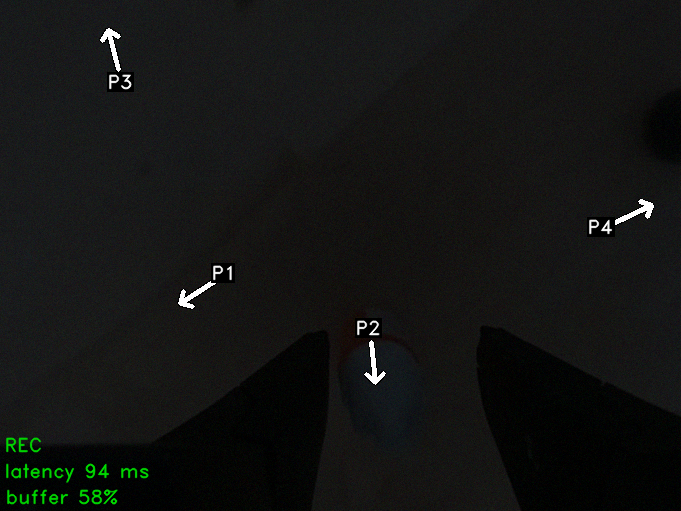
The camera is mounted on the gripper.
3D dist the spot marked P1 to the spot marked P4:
0.128 m
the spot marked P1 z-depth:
0.124 m
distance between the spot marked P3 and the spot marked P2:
0.102 m
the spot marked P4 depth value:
0.119 m
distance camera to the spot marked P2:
0.094 m
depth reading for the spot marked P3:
0.110 m
